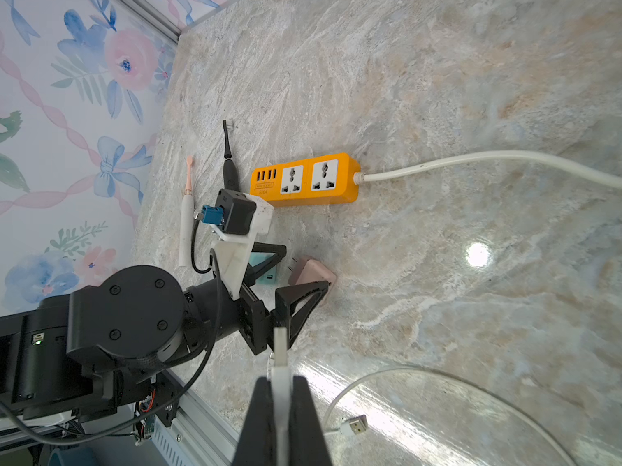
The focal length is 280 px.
What's the range from the camera to the surface at 439,451 (mm)? Answer in JSON.
Answer: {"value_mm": 256}
Find the distance between the surface at 412,245 and the camera. In mm, please. Answer in JSON.
Answer: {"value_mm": 298}
So how far away from us is the surface at 535,393 in this picture (mm)? Answer in JSON.
Answer: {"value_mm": 231}
What distance separates the surface at 333,385 from the surface at 412,245 (mm)? Answer in JSON.
Answer: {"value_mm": 171}
I'm trying to tell which is farther from the camera, the surface at 111,301 or the surface at 207,121. Answer in JSON.
Answer: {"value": "surface at 207,121"}
Estimate how far from the lens the surface at 333,385 is. In mm, please. Answer in JSON.
Answer: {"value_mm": 318}
